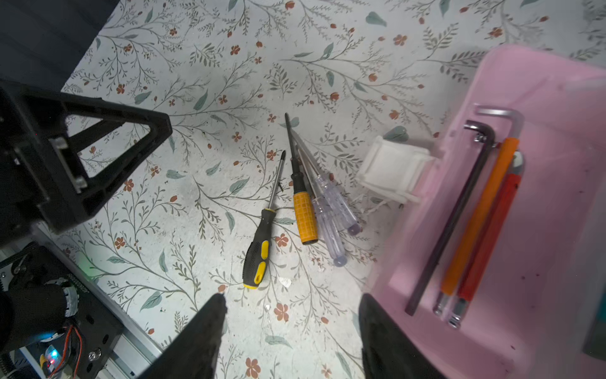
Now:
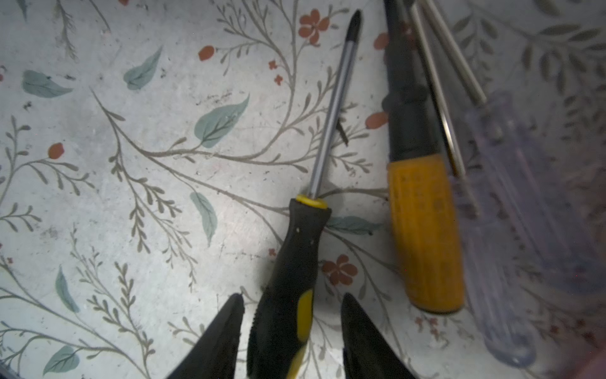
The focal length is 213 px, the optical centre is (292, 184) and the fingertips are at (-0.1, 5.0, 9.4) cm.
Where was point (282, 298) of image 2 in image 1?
[256, 243]
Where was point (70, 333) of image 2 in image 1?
[160, 283]
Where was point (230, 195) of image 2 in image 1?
[240, 212]
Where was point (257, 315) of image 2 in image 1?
[247, 251]
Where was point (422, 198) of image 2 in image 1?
[300, 204]
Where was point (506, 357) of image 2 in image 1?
[337, 263]
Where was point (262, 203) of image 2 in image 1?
[252, 214]
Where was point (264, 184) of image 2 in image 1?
[253, 207]
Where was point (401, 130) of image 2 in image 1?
[296, 184]
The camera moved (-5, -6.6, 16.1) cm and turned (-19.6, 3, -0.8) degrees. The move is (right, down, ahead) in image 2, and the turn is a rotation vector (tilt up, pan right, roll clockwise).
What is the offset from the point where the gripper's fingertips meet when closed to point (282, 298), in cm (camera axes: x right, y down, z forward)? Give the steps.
Match in image 1: (256, 243)
Lens distortion: small
With the camera's turn undone = (256, 243) rotated by (19.6, -3, 0.8) degrees = (245, 168)
Disparity in y = 168 - 298 = -130 px
Pixels from centre = 168 - 184 = -16 px
Depth = (focal length * move down - pixels from centre * move ahead) / disparity = (213 * (-6.6) - (-16) * 16.1) / (-130) = (-1405.8 - (-257.6)) / (-130) = -1148.2 / (-130) = 8.8 cm
Right of the camera ≈ -0.4 cm
Down from the camera ≈ 4.4 cm
From the fingertips = (right, down, depth) - fingertips = (-0.4, 4.4, 8.8) - (-0.1, 5.0, 9.4) = (-0.3, -0.6, -0.6) cm
Is that point where the fingertips would close? yes
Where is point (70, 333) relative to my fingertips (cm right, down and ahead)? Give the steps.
Match in image 1: (160, 283)
Lens distortion: small
With the camera's turn undone = (160, 283) rotated by (19.6, -3, 0.8) degrees = (156, 204)
Disparity in y = 204 - 333 = -129 px
Pixels from centre = 204 - 184 = 20 px
Depth = (focal length * move down - pixels from centre * move ahead) / disparity = (213 * (-6.6) - 20 * 16.1) / (-129) = (-1405.8 - 322) / (-129) = -1727.8 / (-129) = 13.4 cm
Right of the camera ≈ -14.0 cm
Down from the camera ≈ 8.8 cm
From the fingertips = (right, down, depth) - fingertips = (-14.0, 8.8, 13.4) - (-0.1, 5.0, 9.4) = (-13.9, 3.8, 4.0) cm
Is that point where the fingertips would close? no
